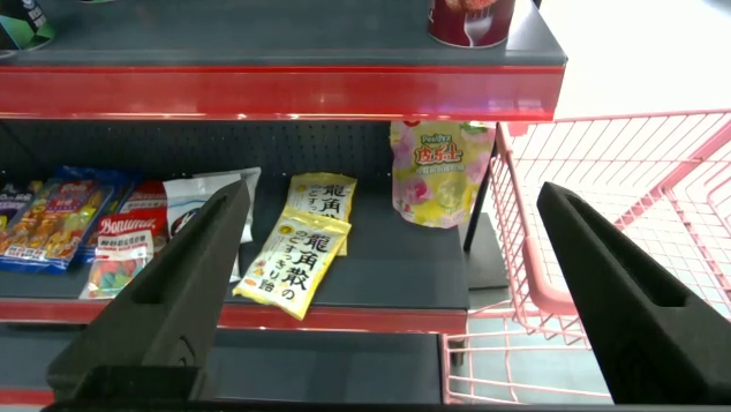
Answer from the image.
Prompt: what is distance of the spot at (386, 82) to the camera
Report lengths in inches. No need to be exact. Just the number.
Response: 11

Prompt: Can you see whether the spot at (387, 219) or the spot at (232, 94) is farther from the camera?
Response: spot at (387, 219)

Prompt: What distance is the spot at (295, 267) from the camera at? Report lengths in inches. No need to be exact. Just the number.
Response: 25

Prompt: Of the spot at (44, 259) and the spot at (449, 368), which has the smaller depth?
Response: spot at (44, 259)

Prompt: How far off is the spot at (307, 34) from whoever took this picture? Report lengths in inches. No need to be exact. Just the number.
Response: 12

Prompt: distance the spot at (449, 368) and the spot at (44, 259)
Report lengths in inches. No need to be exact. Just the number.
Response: 33

